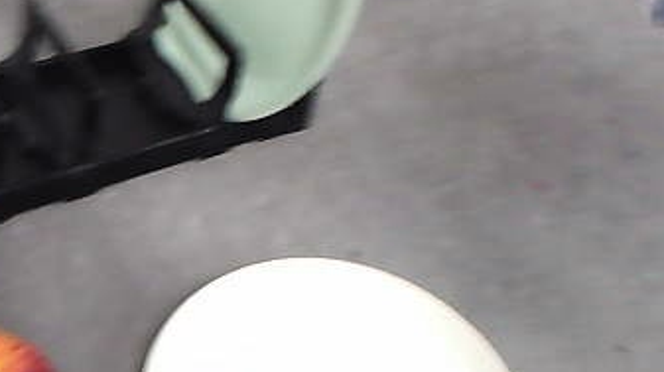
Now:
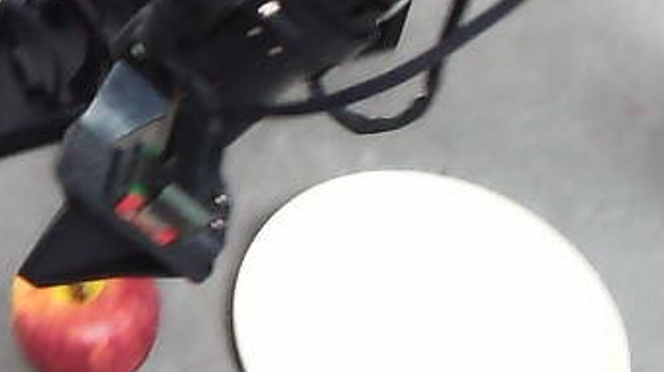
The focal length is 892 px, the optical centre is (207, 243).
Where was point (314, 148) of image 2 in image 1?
[225, 232]
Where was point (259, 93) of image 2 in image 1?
moved
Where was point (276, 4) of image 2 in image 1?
moved
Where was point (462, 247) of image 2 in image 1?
[372, 331]
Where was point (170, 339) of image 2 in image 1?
out of view
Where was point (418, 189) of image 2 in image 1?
[329, 273]
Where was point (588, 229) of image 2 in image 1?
[495, 309]
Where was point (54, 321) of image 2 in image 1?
out of view
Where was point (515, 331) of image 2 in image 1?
out of view
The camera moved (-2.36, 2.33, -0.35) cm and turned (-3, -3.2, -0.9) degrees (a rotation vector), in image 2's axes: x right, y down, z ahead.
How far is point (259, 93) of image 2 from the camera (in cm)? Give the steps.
Same point in image 1: it moved, so can't triangulate
Depth ≈ 29.1 cm
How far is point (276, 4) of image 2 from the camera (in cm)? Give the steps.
Same point in image 1: it moved, so can't triangulate
Depth ≈ 26.3 cm
